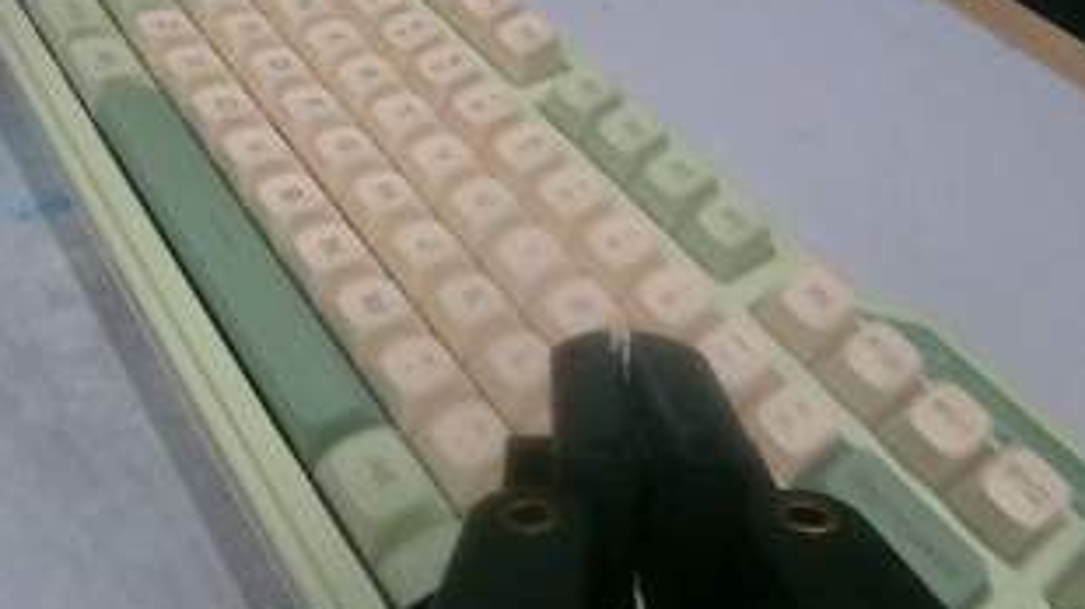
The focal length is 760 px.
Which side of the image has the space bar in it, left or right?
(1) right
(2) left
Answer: 2
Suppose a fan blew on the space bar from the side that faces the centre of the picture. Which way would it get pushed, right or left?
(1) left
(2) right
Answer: 1
